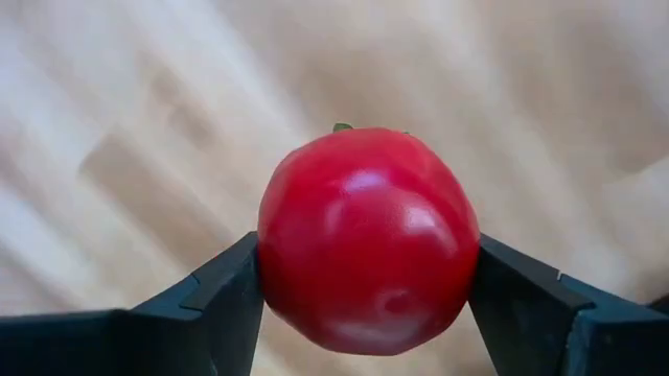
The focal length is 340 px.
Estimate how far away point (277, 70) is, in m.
0.189
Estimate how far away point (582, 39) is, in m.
0.176
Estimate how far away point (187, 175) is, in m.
0.212
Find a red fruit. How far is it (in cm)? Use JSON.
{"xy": [368, 228], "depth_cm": 8.3}
